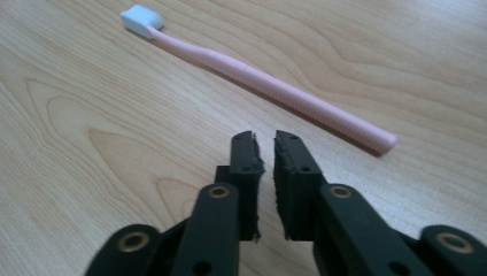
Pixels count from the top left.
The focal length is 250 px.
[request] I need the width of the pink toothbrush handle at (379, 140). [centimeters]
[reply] The width of the pink toothbrush handle at (379, 140) is 1.0 centimeters.
